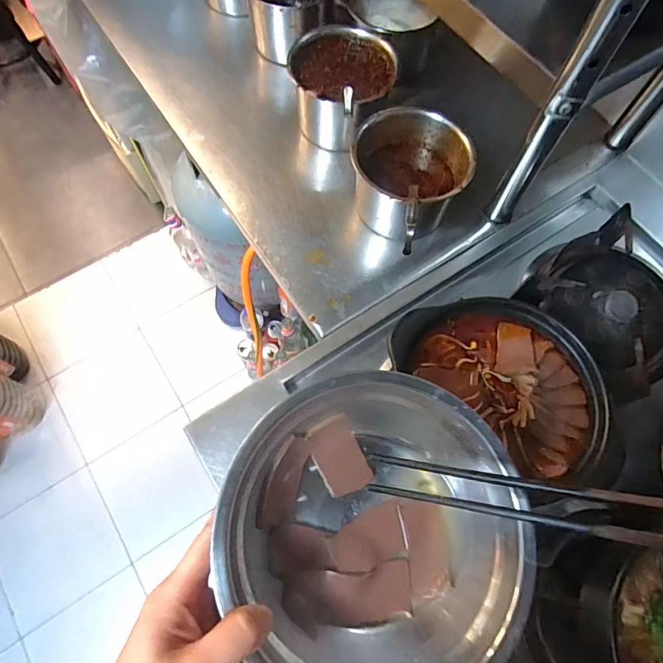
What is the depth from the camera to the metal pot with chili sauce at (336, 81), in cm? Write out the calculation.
Edge pixels: (343, 25), (343, 152)
Physical span across the view ≈ 19.0 cm
Span in pixels = 152 - 25 = 127 px
Focal length ≈ 450 px
Depth = focal length × physical span / span in pixels = 450 × 19.0 / 127 = 67.3 cm
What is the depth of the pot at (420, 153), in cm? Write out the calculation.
Edge pixels: (409, 107), (410, 249)
Physical span across the view ≈ 19.5 cm
Span in pixels = √((410 - 409)² + (249 - 107)²) = 142 px
Depth = focal length × physical span / span in pixels = 450 × 19.5 / 142 = 61.8 cm
